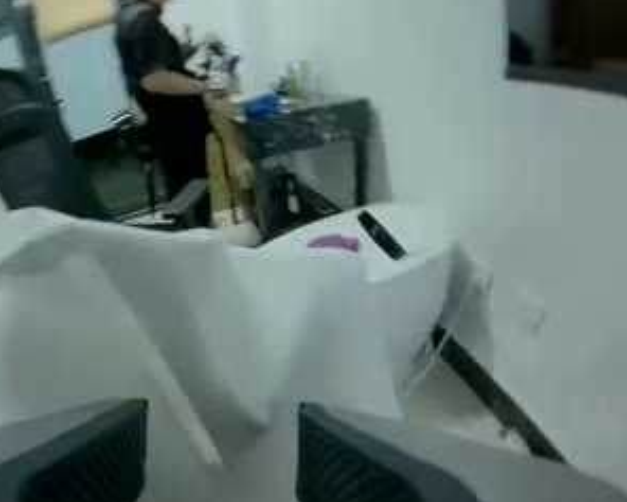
**Quick one: depth of the spot at (104, 47), in millimetres?**
1881

**Looking at this photo, what's the depth of the spot at (342, 28), in millimetres?**
1187

**Estimate depth: the spot at (98, 174). Measure in millimetres.**
2317

**What distance is the spot at (83, 433) from the camera at, in millimetres?**
55

**Is the spot at (318, 134) nearer the camera than the spot at (401, 28) is?**
no

